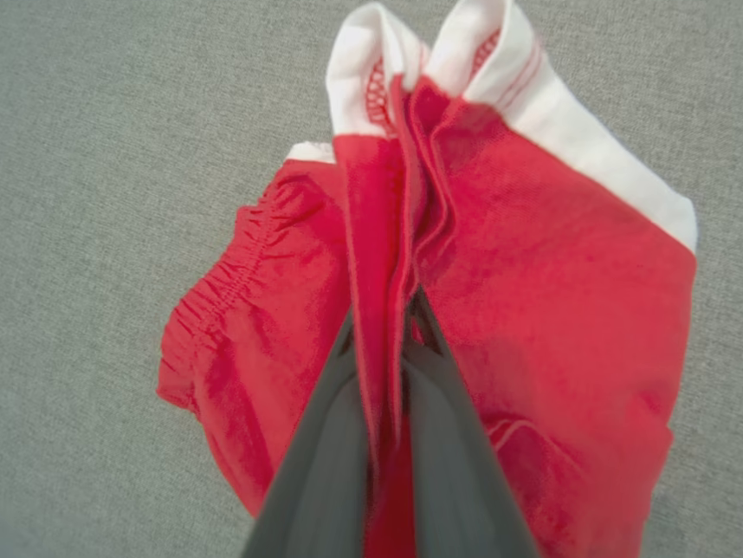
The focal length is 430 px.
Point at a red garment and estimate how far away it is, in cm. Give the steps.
Pixel: (513, 206)
Edges: (269, 186), (667, 421)
Apparent span = sqrt((667 - 269)^2 + (421 - 186)^2) = 462 px
True span ≈ 15.8 cm
Distance = focal length * true span / apparent span = 430 * 15.8 / 462 = 14.7 cm
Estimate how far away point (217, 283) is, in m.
0.149
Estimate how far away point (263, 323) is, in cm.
13.9
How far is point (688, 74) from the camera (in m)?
0.179
